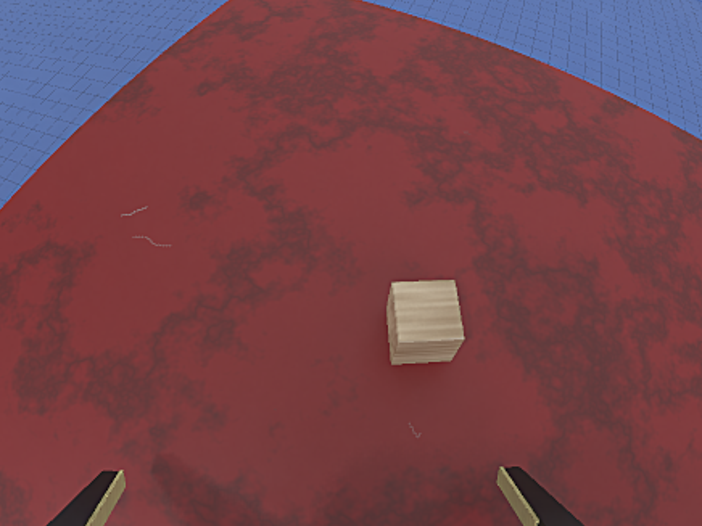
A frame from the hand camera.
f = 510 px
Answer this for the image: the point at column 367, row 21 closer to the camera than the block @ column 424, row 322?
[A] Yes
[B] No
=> B
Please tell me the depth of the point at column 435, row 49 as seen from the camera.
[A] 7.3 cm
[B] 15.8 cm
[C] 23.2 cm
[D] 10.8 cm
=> C
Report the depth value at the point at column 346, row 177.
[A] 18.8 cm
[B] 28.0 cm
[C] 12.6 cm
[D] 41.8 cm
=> A
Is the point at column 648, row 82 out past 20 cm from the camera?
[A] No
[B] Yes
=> B
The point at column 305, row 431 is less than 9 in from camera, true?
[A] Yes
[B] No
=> A
